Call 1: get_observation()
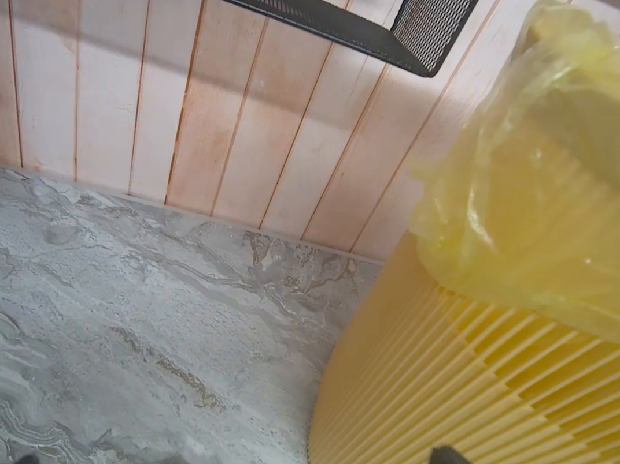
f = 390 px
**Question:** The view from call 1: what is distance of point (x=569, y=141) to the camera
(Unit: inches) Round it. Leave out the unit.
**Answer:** 6

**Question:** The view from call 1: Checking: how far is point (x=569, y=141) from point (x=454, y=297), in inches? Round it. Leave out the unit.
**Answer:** 3

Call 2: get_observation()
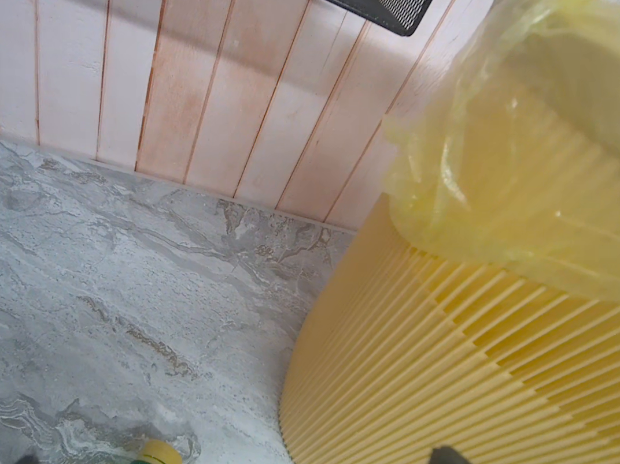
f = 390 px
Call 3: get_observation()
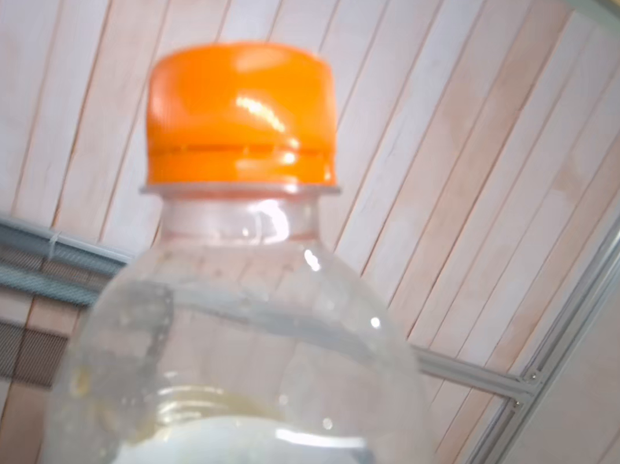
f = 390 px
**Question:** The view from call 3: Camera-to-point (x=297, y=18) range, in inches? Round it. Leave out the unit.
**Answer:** 22

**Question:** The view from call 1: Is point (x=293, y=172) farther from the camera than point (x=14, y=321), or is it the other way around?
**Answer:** point (x=293, y=172)

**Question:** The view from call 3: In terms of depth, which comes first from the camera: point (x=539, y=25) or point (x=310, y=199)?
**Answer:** point (x=310, y=199)

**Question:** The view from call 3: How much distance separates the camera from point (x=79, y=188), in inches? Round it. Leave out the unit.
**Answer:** 19

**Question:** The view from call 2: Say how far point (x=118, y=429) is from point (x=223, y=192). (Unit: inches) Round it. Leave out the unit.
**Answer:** 13

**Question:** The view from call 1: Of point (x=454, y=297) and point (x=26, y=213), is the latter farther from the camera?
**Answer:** Yes.

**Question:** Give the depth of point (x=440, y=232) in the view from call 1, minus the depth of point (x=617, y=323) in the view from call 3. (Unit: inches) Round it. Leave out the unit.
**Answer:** -23

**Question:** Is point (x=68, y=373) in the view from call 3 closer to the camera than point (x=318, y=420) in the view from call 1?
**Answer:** Yes.

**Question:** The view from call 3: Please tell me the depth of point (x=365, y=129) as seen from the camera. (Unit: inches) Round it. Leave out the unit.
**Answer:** 25

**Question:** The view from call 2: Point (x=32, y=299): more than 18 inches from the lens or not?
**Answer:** No.

